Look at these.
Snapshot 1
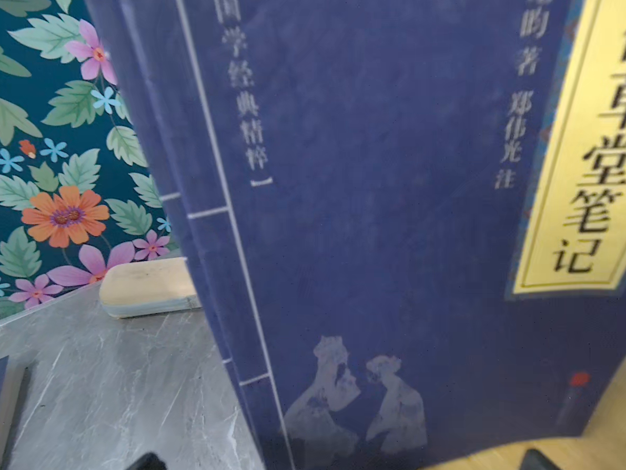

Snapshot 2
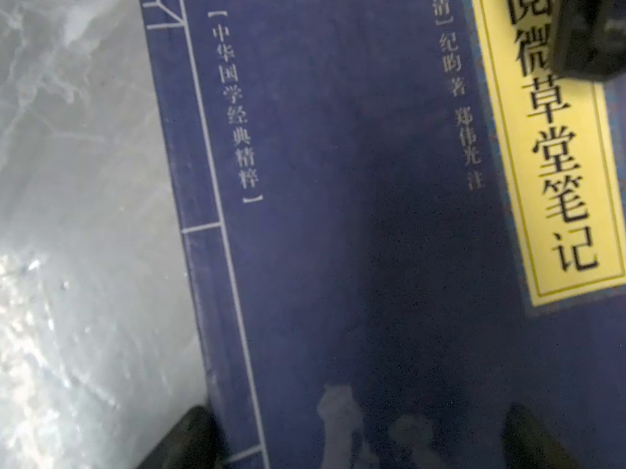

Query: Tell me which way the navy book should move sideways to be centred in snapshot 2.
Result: left
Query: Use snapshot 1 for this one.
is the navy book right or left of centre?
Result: right
